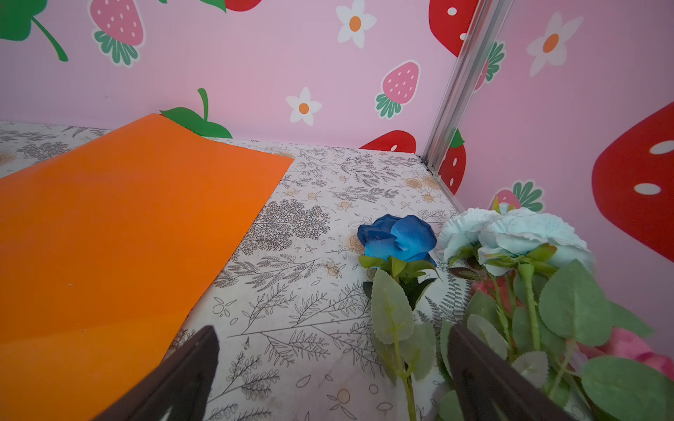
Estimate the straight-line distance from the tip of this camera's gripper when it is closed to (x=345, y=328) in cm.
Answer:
11.4

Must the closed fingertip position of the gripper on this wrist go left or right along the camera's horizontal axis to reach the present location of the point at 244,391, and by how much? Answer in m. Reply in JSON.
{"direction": "left", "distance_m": 0.058}

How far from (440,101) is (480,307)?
372mm

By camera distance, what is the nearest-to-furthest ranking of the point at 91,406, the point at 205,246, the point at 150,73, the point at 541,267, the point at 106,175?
the point at 91,406, the point at 541,267, the point at 205,246, the point at 106,175, the point at 150,73

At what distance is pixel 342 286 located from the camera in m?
0.228

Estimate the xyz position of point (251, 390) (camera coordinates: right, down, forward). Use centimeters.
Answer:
(-5.5, 11.7, 15.9)

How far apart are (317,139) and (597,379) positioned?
44.0cm

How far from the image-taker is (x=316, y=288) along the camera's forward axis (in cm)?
22.3

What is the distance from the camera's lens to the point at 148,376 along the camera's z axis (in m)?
0.068

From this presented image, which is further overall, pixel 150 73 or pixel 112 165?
pixel 150 73

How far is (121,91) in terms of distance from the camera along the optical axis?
1.280 feet

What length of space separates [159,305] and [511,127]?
459 mm

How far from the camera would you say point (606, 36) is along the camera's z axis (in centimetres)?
23.5

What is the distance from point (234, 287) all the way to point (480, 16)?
49.7 cm

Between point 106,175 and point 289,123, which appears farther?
point 289,123

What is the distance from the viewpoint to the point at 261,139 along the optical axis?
455 millimetres

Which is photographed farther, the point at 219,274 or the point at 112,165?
the point at 112,165

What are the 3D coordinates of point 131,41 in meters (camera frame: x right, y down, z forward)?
(-0.304, -0.231, 0.355)

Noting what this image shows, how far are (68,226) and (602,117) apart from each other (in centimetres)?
53.9

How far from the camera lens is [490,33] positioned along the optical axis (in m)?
0.371

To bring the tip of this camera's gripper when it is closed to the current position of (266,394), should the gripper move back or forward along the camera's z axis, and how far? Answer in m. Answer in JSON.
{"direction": "forward", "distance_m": 0.064}

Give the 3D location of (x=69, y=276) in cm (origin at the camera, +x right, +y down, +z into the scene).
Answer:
(-22.0, 5.6, 19.6)

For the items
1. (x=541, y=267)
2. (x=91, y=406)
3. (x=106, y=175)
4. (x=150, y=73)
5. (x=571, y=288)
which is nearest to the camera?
(x=91, y=406)

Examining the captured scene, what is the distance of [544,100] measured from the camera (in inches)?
11.54

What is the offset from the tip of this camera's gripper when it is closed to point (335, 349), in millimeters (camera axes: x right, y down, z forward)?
(3, 56, 91)

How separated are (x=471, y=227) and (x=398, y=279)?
100mm

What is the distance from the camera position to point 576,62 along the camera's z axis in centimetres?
26.0
